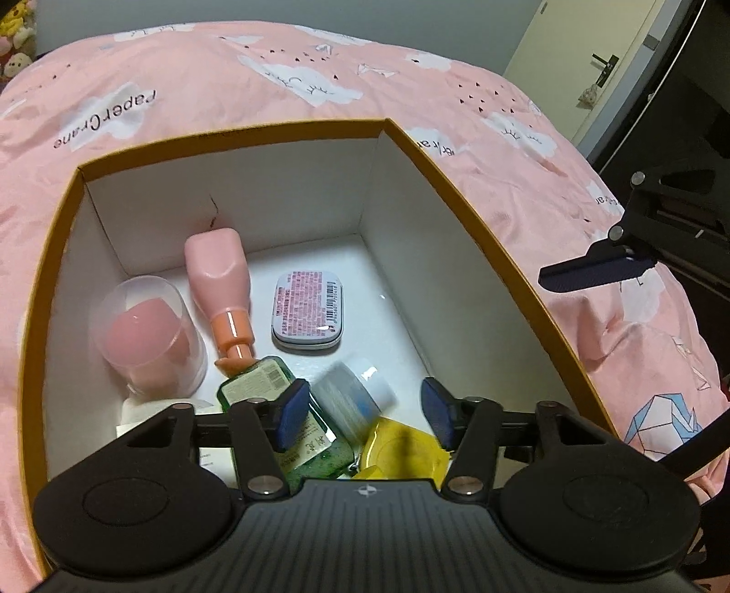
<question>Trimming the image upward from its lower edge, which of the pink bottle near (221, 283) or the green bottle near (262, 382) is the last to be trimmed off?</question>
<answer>The pink bottle</answer>
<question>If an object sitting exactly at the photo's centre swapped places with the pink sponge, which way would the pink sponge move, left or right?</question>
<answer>Right</answer>
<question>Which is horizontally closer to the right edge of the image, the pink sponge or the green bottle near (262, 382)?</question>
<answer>The green bottle</answer>
